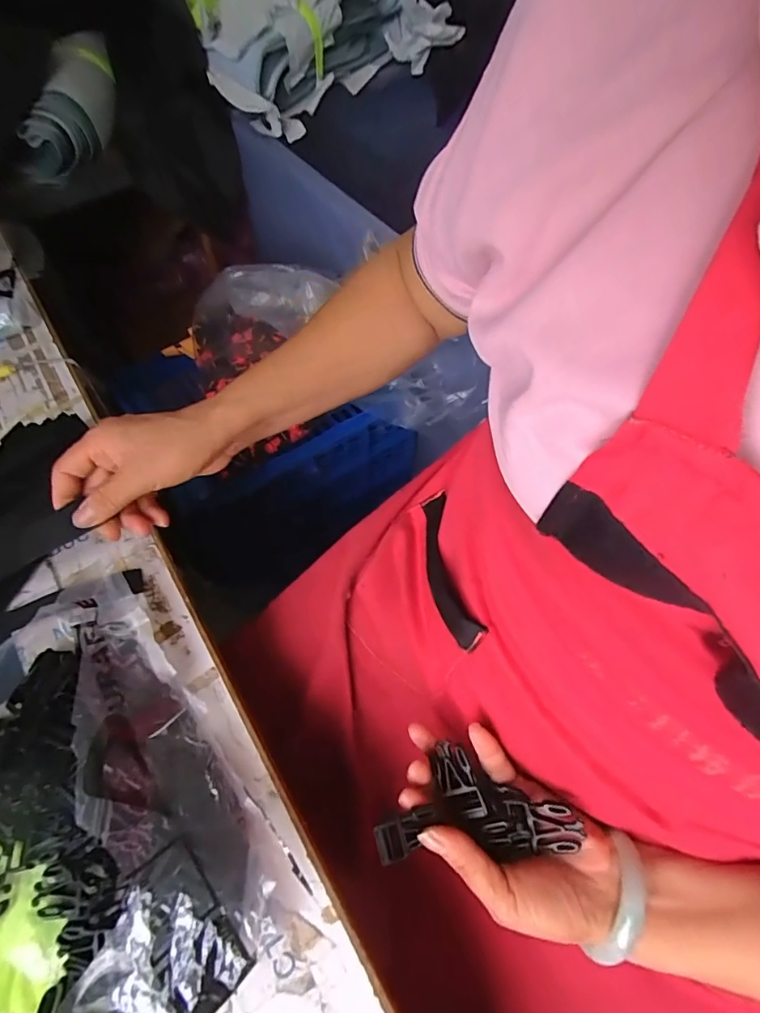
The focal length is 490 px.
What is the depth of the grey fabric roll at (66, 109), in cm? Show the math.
Opposite edges: (99, 35), (37, 185)
Real size ≈ 25.1 cm
Size in pixels = √((99 − 37)² + (185 − 35)²) = 162 px
Distance = focal length × real size / size in pixels = 490 × 25.1 / 162 = 75.9 cm
